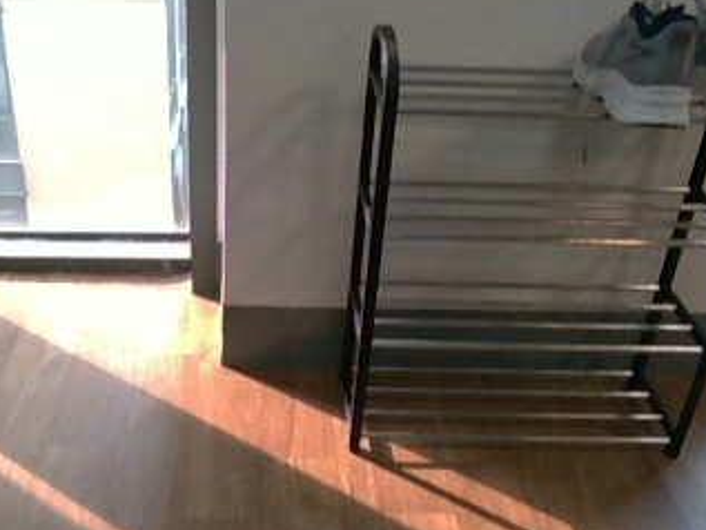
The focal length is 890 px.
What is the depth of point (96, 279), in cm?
161.6
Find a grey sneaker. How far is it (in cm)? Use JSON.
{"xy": [635, 63], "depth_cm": 92.7}
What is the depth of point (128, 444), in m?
1.203
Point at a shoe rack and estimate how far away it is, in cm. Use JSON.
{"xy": [635, 375], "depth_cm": 132.1}
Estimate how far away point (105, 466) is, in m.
1.162
